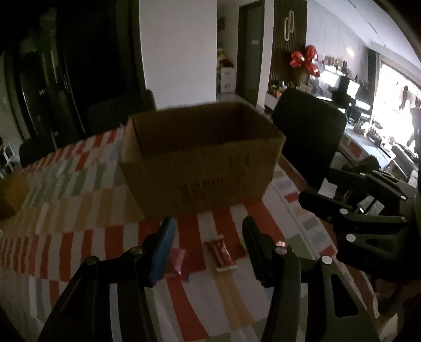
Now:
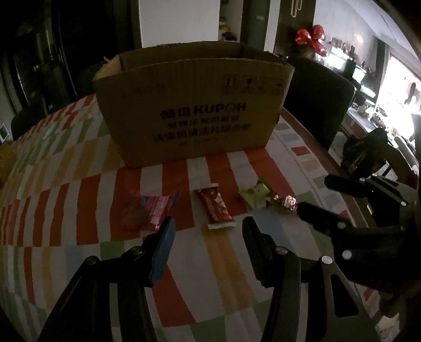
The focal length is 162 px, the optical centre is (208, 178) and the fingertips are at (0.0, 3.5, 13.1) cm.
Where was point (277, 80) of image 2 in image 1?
[270, 152]
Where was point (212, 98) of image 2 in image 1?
[218, 174]
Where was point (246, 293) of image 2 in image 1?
[247, 316]
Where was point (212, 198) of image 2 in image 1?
[218, 248]
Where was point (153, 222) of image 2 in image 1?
[176, 269]
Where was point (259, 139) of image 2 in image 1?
[256, 194]
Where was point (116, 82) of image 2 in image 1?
[141, 167]
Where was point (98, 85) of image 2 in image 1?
[124, 167]
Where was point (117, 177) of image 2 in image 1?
[139, 230]
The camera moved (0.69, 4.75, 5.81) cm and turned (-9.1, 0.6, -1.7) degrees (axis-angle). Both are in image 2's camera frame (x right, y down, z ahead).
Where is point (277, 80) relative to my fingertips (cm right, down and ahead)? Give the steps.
In image 1: (270, 152)
Lens distortion: too large to triangulate
Depth ≈ 15.6 cm
Right of the camera ≈ 8.3 cm
Down from the camera ≈ -11.8 cm
From the fingertips = (right, down, depth) − fingertips = (8.3, -11.8, 15.6) − (0.0, 3.5, 13.1) = (8.3, -15.3, 2.5) cm
Between the fingers? no
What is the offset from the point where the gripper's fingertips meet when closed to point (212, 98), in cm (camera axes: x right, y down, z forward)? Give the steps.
In image 1: (218, 174)
Lens distortion: too large to triangulate
Depth ≈ 16.5 cm
Right of the camera ≈ 0.5 cm
Down from the camera ≈ -9.0 cm
From the fingertips = (right, down, depth) − fingertips = (0.5, -9.0, 16.5) − (0.0, 3.5, 13.1) = (0.5, -12.5, 3.4) cm
Between the fingers? no
